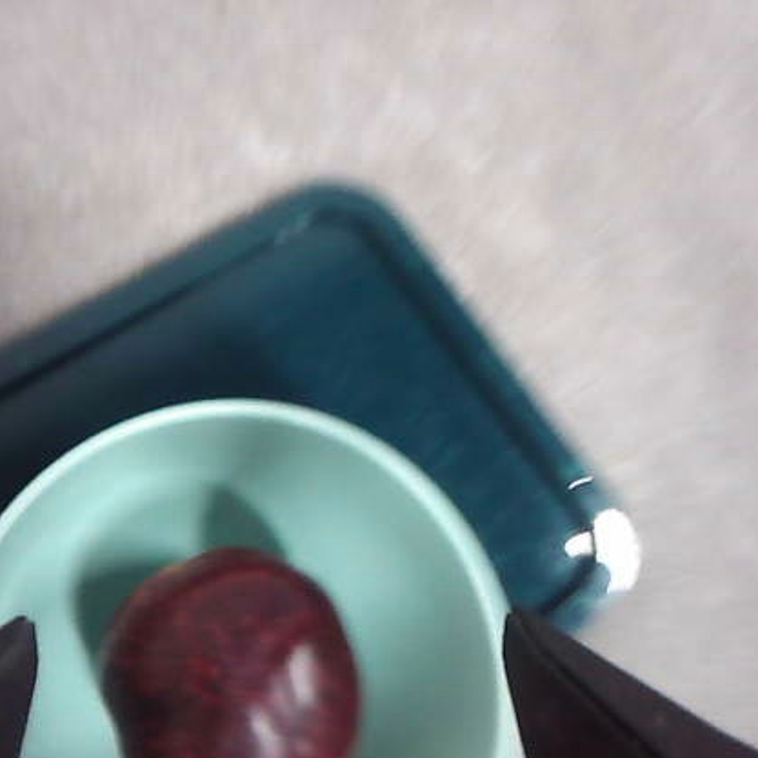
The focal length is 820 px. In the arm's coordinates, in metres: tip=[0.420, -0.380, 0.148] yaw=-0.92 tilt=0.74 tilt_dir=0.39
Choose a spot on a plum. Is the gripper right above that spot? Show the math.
Plum: pixel (271, 729)
Where the gripper would land: (222, 665)
Error right in the image ~ 0.010 m
Error up in the image ~ -0.012 m
Image right, in the arm's axes = (cos(yaw), sin(yaw)) = (cos(-0.92), sin(-0.92)) = (0.606, -0.796)
Image up, in the arm's axes = (-sin(yaw), cos(yaw)) = (0.796, 0.606)
Move = error right * image right + error up * image up = 0.010 * (0.606, -0.796) + (-0.012) * (0.796, 0.606) = (-0.003, -0.015) m
Target = tip + move = (0.420, -0.380) + (-0.003, -0.015) = (0.417, -0.395) m
Length of the move = sqrt((-0.003)**2 + (-0.015)**2) = 0.015 m
Lined up (within 0.02 m)? 0.015 < 0.02, so yes
